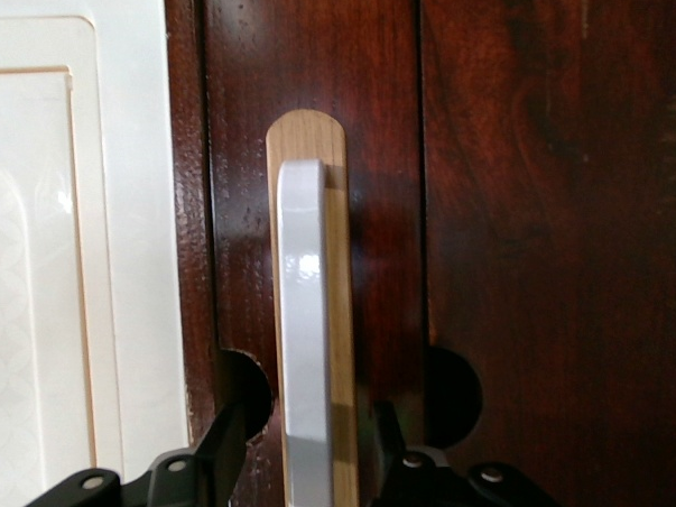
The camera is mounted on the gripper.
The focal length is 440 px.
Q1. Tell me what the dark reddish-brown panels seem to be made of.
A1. They seem to be made of varnished wood.

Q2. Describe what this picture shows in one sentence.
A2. A black two-fingered gripper is positioned around a glossy white handle on a light wood-look backing, set against dark reddish-brown wood panels with a white panel on the left.

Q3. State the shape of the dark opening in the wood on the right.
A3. Roughly a half circle

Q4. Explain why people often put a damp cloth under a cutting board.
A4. It keeps the board from sliding around while they chop.

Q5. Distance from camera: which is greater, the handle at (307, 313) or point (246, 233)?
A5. Out of the handle at (307, 313) and point (246, 233), the one further from the camera is point (246, 233).

